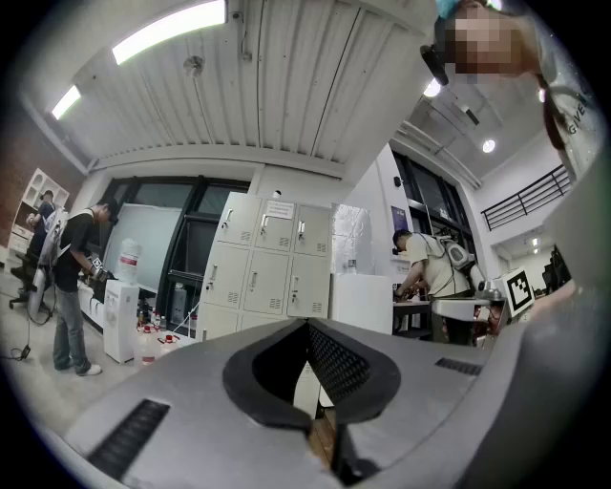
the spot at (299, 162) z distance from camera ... 1.79 m.
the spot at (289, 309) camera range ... 0.95 m.
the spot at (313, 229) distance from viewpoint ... 1.15 m.
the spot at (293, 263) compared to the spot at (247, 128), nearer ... The spot at (293, 263).
